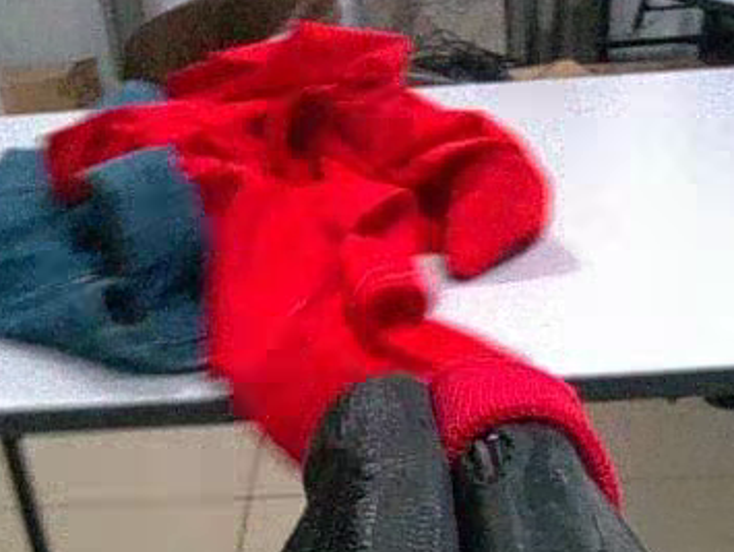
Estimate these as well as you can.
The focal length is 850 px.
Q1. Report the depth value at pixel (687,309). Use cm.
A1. 41.6 cm from the camera.

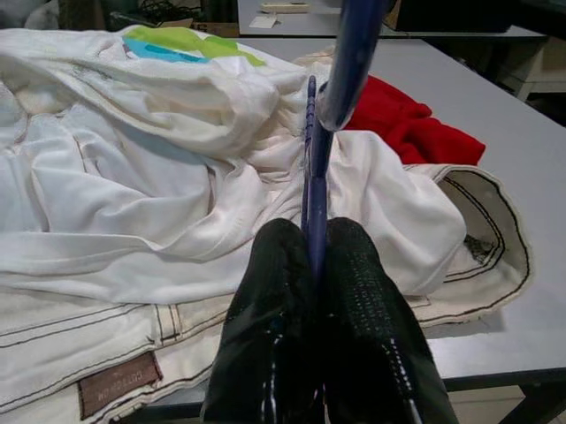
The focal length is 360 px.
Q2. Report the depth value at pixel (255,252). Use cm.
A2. 8.2 cm from the camera.

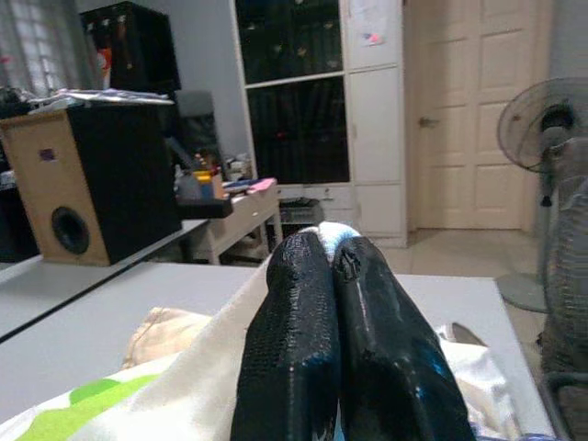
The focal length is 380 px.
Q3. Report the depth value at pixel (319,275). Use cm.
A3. 7.4 cm from the camera.

